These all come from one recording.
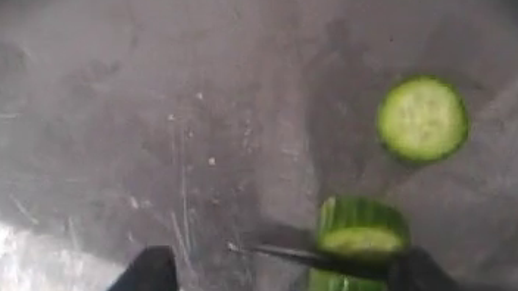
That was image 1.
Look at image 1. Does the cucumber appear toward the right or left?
Right.
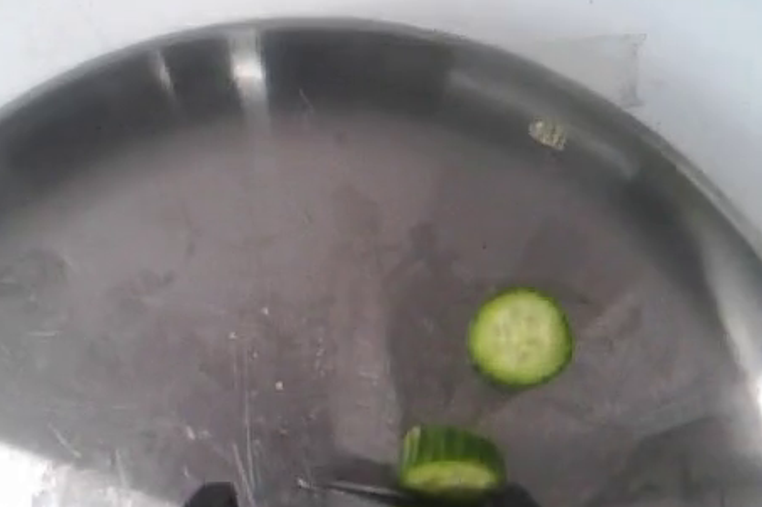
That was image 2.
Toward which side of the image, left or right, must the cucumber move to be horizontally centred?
Left.
